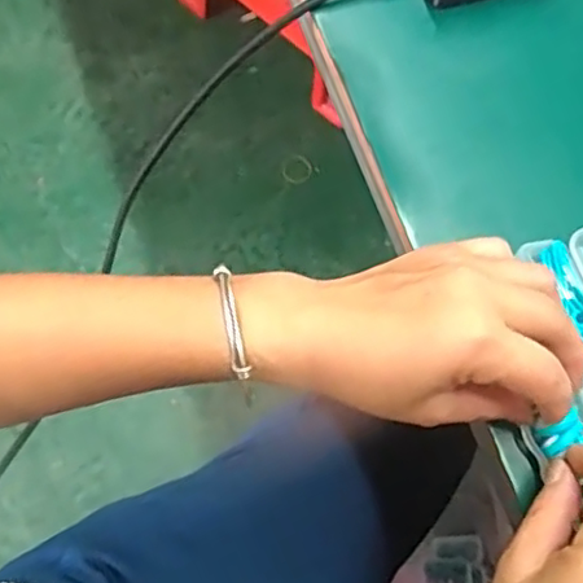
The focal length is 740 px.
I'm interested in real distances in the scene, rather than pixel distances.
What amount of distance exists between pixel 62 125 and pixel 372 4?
2.877ft

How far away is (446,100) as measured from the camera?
0.40 meters

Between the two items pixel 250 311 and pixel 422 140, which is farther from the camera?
pixel 422 140

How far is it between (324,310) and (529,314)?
85mm

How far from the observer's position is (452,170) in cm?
38.6

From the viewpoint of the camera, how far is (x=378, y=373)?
0.30 metres

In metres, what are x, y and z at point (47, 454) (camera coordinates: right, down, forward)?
(-0.339, 0.227, 1.048)

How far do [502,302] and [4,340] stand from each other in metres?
0.20

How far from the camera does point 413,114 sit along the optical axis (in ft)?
1.29

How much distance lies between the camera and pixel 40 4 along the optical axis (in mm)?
1237

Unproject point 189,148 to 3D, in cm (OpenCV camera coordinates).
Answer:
(-15.8, -22.4, 118.1)

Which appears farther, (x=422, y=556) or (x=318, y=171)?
(x=318, y=171)

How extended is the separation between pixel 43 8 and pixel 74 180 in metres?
0.31

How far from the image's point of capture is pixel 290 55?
1.21m

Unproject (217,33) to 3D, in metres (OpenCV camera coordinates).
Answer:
(-0.120, -0.420, 1.226)

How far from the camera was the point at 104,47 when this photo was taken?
123.2cm

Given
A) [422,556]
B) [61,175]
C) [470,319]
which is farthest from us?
[61,175]

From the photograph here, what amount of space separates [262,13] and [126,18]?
0.23 meters

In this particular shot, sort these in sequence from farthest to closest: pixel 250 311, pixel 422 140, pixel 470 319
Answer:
pixel 422 140 → pixel 250 311 → pixel 470 319

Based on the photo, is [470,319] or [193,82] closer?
[470,319]

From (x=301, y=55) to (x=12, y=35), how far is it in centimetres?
46.2

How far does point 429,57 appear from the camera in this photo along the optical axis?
0.41 m

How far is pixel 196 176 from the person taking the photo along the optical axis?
1155mm
